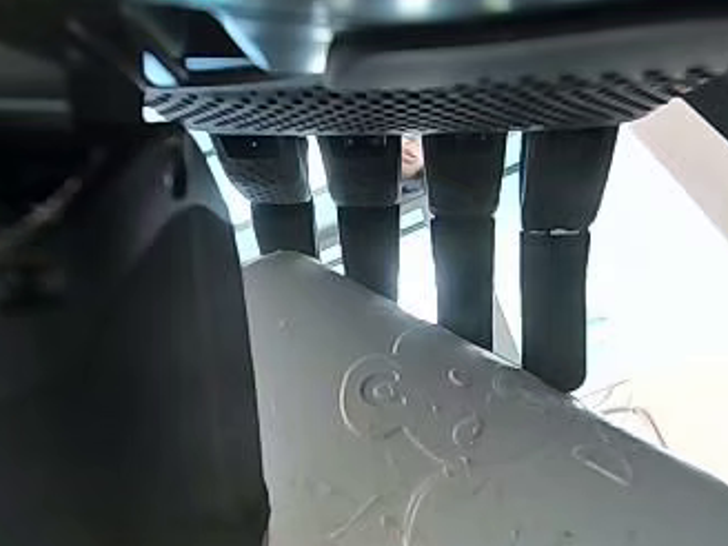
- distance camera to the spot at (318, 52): 6.3 centimetres
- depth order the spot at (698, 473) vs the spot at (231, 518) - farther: the spot at (698, 473)
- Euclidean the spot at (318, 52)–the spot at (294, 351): 6.2 centimetres
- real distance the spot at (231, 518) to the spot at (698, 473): 7.4 centimetres
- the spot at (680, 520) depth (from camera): 9.2 centimetres
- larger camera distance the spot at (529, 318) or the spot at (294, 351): the spot at (529, 318)
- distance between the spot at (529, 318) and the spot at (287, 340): 5.1 centimetres
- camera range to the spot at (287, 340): 11.6 centimetres
